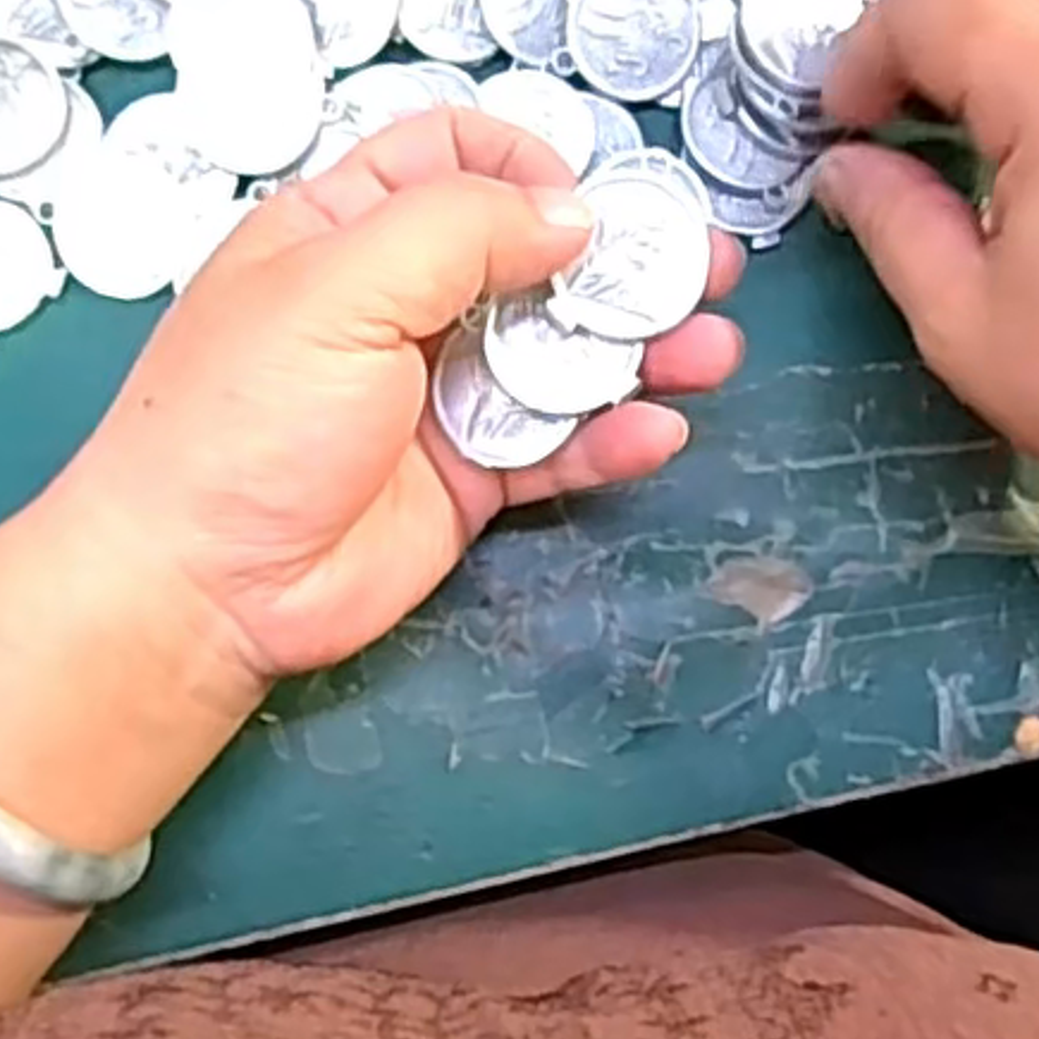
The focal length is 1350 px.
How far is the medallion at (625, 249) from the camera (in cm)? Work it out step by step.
Endpoints: (631, 150), (631, 342)
Physical size ≈ 3.5 cm
Size in pixels = 342 - 150 = 192 px
Distance = focal length · physical size / size in pixels = 1350 · 3.5 / 192 = 24.6 cm
